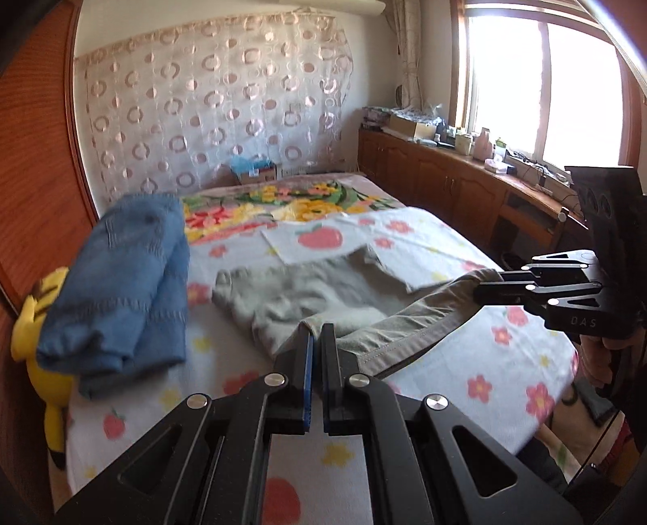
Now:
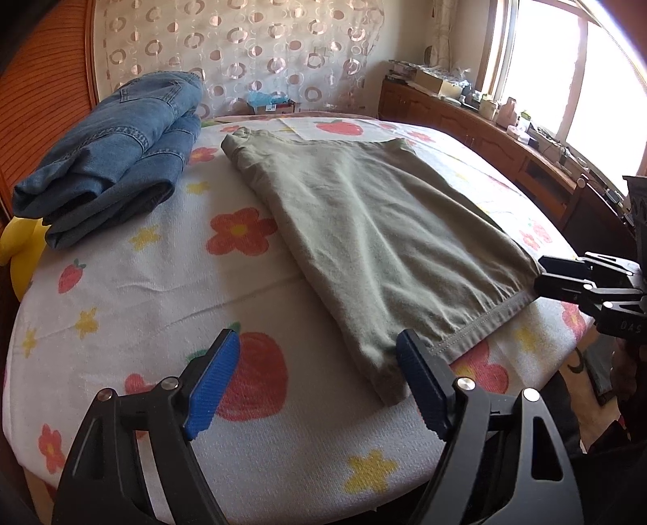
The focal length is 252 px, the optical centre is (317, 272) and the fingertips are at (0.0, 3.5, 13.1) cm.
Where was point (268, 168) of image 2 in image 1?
[259, 325]
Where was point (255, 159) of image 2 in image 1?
[246, 315]
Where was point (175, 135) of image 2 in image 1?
[170, 287]
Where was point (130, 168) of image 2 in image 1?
[141, 338]
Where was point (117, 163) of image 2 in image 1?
[129, 339]
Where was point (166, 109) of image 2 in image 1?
[156, 263]
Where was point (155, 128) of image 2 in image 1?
[151, 289]
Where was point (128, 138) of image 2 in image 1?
[131, 313]
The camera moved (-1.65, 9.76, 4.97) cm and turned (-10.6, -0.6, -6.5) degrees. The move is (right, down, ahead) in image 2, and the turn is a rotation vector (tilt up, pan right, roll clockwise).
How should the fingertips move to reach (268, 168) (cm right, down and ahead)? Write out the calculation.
Match in image 1: (259, 325)
Lens distortion: too large to triangulate
Estimated depth ≈ 20.1 cm
Right of the camera ≈ -4.3 cm
Down from the camera ≈ -9.0 cm
From the fingertips = (right, down, depth) - fingertips = (-4.3, -9.0, 20.1) - (0.0, 3.5, 13.1) = (-4.3, -12.5, 7.0) cm
If I closed now, would that point be between the fingertips? no
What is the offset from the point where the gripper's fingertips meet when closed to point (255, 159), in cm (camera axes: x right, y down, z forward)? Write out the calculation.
Match in image 1: (246, 315)
Lens distortion: too large to triangulate
Estimated depth ≈ 21.2 cm
Right of the camera ≈ -5.8 cm
Down from the camera ≈ -10.5 cm
From the fingertips = (right, down, depth) - fingertips = (-5.8, -10.5, 21.2) - (0.0, 3.5, 13.1) = (-5.8, -14.0, 8.1) cm
If I closed now, would that point be between the fingertips? no
